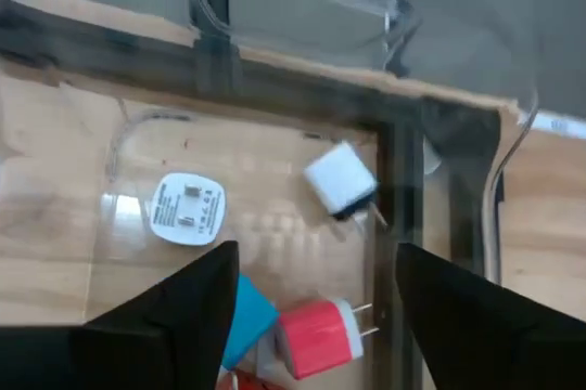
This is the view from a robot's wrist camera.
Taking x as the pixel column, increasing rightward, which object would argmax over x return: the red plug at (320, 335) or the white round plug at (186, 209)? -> the red plug
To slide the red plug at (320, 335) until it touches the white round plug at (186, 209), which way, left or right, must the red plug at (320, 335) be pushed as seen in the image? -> left
